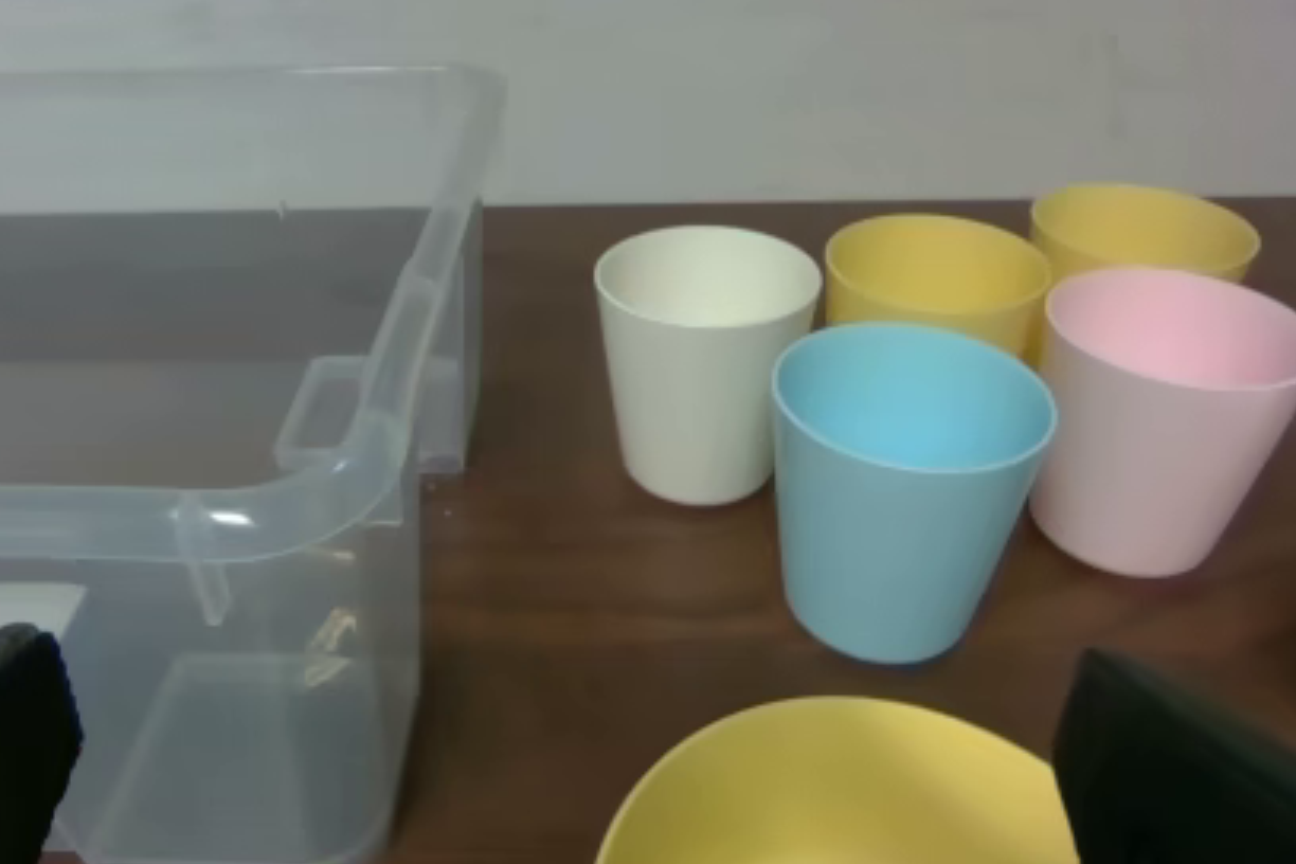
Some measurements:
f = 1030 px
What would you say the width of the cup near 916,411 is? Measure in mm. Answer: I'd estimate 64 millimetres.
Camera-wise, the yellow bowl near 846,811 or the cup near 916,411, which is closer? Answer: The yellow bowl is nearer.
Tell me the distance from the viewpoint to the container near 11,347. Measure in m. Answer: Its depth is about 0.462 metres.
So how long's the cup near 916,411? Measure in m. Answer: close to 0.099 metres
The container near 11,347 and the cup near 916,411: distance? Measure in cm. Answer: 38.4 centimetres
